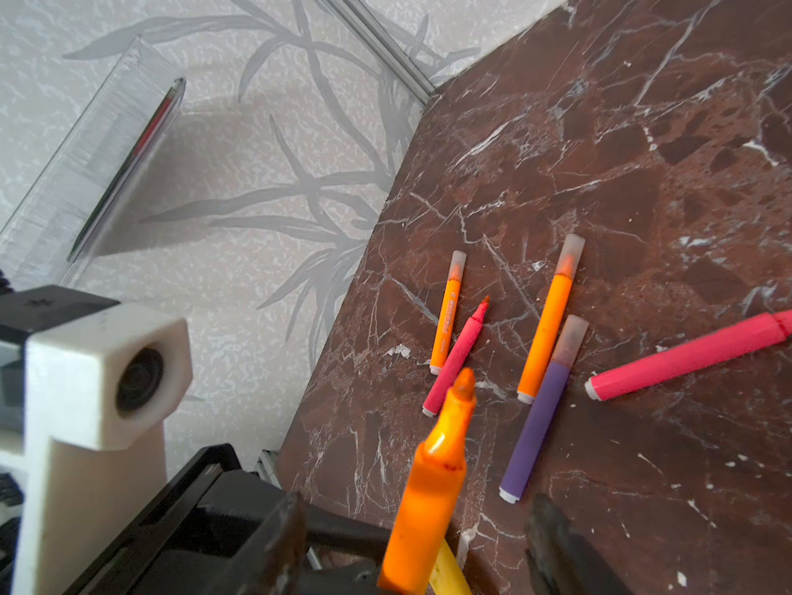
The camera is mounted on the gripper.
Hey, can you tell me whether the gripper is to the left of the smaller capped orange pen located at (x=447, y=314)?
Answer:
Yes.
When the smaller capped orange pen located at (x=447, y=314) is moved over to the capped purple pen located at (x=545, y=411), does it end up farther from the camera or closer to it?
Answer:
closer
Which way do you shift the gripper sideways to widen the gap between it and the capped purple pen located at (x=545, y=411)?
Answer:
left
